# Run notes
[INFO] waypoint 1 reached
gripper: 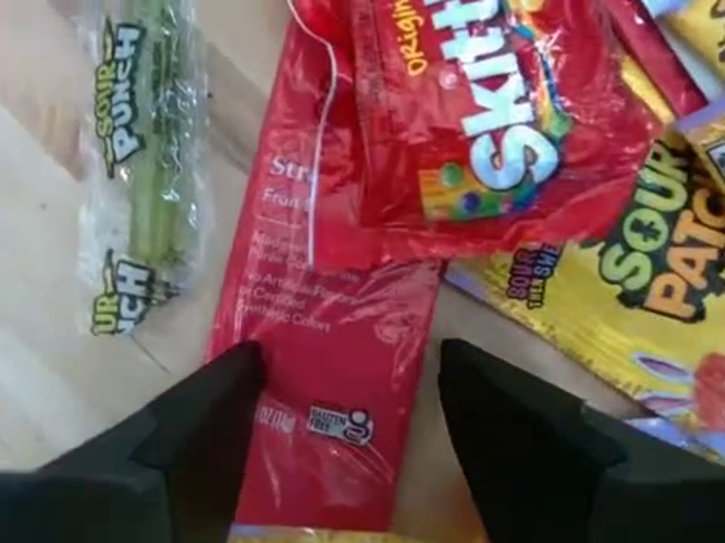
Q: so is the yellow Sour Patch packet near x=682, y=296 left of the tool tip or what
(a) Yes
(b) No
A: (b) No
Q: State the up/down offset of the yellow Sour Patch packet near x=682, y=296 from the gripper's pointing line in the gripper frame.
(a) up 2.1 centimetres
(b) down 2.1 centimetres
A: (a) up 2.1 centimetres
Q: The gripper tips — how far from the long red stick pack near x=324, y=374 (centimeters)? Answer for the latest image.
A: 0.8 centimetres.
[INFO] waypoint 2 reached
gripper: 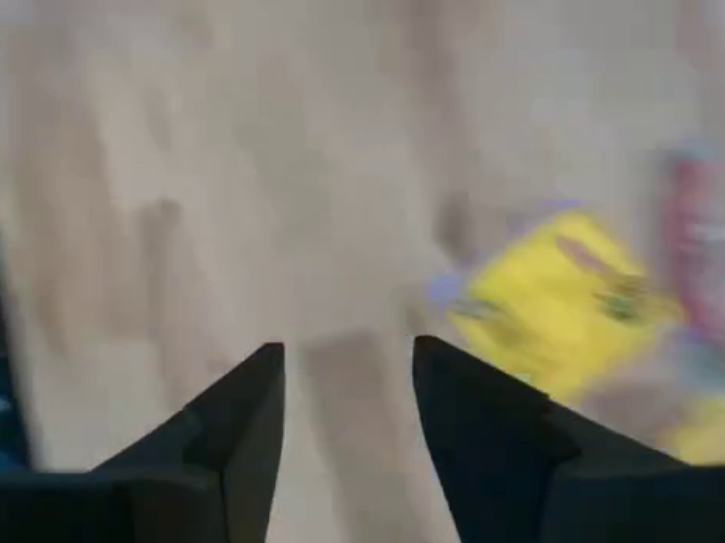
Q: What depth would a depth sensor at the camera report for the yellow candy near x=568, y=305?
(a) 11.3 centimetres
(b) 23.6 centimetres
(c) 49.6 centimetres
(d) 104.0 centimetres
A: (b) 23.6 centimetres
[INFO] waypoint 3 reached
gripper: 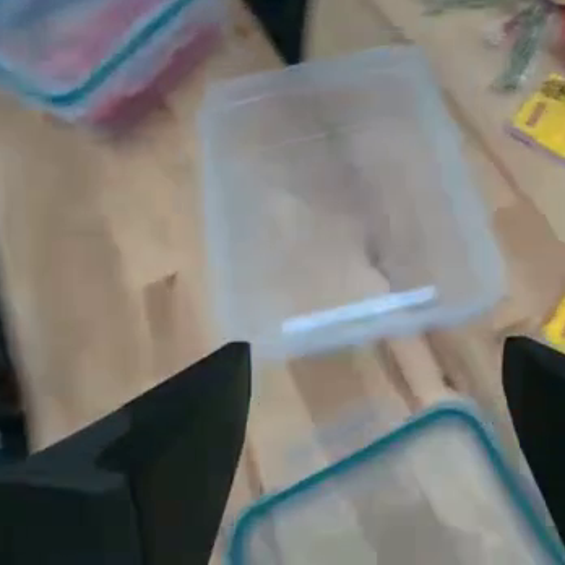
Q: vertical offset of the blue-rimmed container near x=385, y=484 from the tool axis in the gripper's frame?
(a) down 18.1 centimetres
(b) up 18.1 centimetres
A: (a) down 18.1 centimetres
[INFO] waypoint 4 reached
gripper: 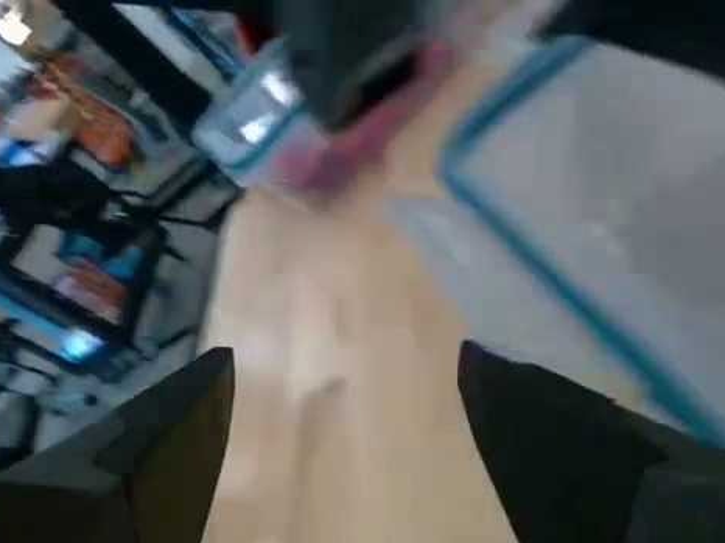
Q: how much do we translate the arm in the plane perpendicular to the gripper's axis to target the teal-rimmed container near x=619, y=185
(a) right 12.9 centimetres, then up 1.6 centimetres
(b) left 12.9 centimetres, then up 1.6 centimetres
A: (a) right 12.9 centimetres, then up 1.6 centimetres
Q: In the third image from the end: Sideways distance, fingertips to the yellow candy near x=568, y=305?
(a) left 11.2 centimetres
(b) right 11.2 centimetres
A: (b) right 11.2 centimetres
